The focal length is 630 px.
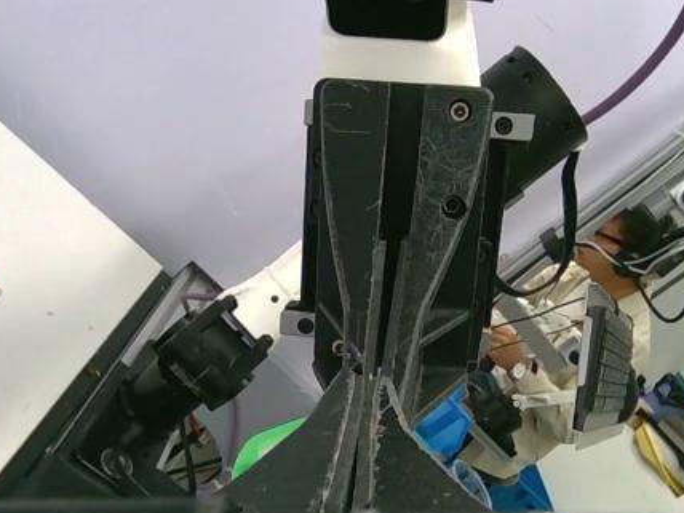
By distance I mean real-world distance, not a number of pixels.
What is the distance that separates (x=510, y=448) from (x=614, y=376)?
2.641 ft

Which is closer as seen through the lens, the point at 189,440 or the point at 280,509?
the point at 280,509

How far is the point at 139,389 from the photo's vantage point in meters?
0.575

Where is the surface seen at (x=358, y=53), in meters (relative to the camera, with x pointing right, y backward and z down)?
(0.006, -0.226, -0.070)

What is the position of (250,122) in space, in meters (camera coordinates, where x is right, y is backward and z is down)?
(-0.113, -0.809, -0.165)

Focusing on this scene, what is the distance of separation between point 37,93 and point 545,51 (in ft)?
2.032

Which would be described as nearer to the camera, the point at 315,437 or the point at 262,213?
the point at 315,437

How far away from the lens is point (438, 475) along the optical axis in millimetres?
84

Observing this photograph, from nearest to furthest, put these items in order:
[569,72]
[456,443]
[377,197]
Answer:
[377,197]
[569,72]
[456,443]

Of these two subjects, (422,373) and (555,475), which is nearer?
(422,373)

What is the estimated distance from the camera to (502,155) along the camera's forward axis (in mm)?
225

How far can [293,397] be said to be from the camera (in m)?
0.859

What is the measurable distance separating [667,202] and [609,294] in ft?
0.445

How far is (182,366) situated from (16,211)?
0.899 feet

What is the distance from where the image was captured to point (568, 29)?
74.8 centimetres

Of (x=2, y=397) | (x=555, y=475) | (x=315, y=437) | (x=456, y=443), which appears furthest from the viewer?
(x=555, y=475)

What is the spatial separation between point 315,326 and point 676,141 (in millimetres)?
689

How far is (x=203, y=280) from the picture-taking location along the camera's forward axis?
873 mm

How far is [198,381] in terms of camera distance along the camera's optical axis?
546mm

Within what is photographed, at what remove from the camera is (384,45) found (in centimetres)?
22.6

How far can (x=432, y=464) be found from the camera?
8.8 cm

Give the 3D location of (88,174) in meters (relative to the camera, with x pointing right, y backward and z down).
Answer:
(-0.324, -0.842, -0.103)

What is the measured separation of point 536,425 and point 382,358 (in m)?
1.515
